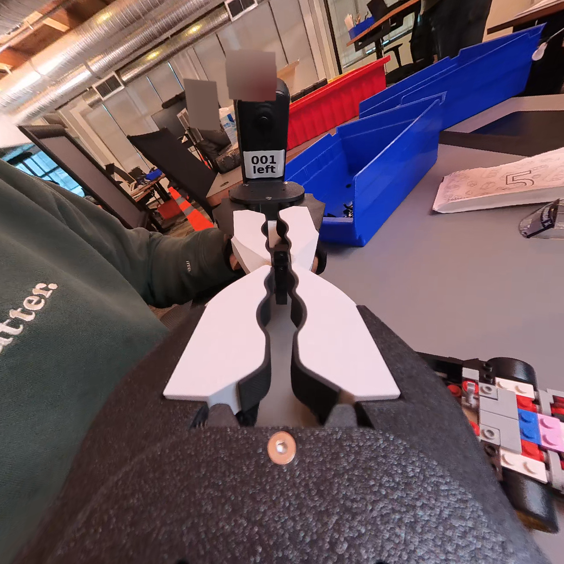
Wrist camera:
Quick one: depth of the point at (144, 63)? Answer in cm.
approximately 498.0 cm
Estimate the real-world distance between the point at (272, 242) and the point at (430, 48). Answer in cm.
approximately 371.9 cm
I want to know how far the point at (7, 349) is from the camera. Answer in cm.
approximately 16.6 cm
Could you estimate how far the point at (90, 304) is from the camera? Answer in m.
approximately 0.231 m
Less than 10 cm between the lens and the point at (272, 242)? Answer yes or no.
no
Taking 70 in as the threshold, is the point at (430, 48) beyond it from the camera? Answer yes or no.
yes
